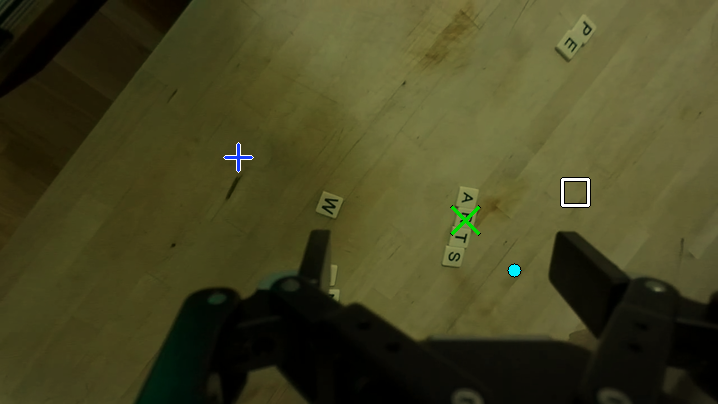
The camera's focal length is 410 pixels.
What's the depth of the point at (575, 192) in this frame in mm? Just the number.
397

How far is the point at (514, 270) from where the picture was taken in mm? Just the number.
400

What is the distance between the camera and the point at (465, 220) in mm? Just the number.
375

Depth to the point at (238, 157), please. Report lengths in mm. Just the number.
330

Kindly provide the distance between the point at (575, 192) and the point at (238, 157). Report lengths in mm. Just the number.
314

